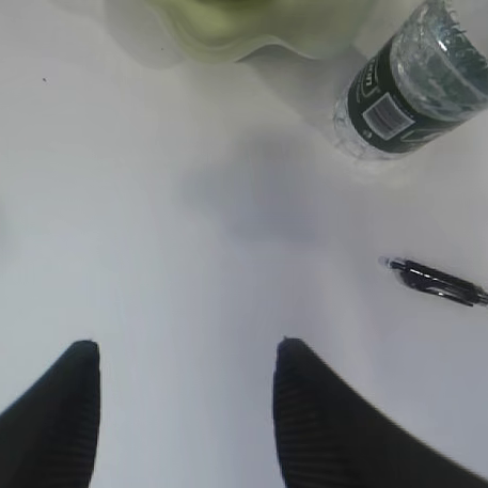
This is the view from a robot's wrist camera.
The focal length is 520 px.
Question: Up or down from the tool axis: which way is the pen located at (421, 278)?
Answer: Down

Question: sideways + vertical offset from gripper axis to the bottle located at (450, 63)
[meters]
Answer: 0.117 meters to the right, 0.061 meters up

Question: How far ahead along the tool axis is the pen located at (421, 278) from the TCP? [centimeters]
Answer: Around 20.1 centimeters

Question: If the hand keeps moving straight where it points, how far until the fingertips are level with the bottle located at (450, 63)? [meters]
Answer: Around 0.147 meters

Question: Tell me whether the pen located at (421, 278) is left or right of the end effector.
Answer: Right

